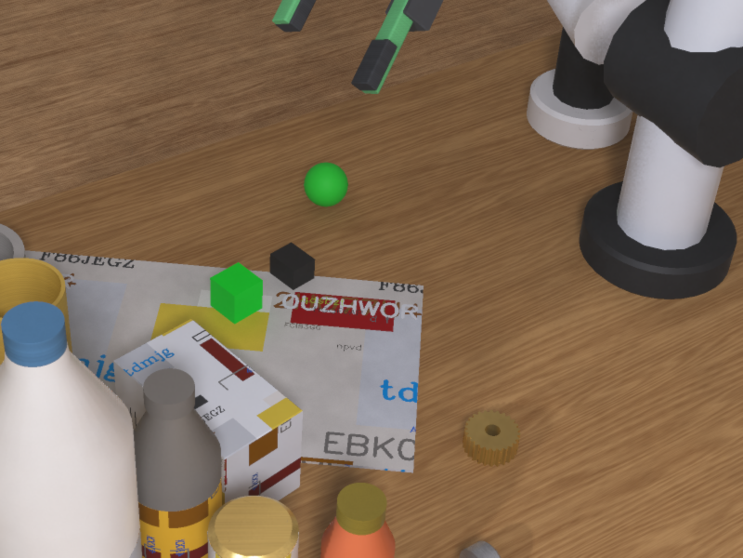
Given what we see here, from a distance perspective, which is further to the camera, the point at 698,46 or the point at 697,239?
the point at 697,239

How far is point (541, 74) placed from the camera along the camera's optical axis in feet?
4.59

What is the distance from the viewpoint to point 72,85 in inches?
113.24

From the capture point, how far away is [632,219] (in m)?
1.20

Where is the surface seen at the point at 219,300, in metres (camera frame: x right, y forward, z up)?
(-0.123, 1.144, -0.018)

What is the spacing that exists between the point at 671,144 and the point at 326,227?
31.1cm

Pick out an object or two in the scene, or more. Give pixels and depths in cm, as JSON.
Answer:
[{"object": "block", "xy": [292, 266], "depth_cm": 117.0}, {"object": "bottle", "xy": [175, 469], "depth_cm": 83.4}]

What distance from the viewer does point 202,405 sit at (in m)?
0.96

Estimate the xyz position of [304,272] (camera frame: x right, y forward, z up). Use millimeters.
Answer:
(-56, 1177, 6)

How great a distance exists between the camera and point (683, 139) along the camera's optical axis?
1.10 metres

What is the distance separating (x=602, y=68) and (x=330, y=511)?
54.9 centimetres

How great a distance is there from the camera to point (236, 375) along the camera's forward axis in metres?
0.98

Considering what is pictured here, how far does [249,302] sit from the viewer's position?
1.14m

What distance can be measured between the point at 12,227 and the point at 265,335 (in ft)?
0.85

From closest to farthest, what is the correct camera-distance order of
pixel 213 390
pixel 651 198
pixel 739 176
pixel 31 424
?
pixel 31 424 < pixel 213 390 < pixel 651 198 < pixel 739 176

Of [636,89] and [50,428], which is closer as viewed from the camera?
[50,428]

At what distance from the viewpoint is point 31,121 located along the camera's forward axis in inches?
109.04

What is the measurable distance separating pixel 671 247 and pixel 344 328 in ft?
0.95
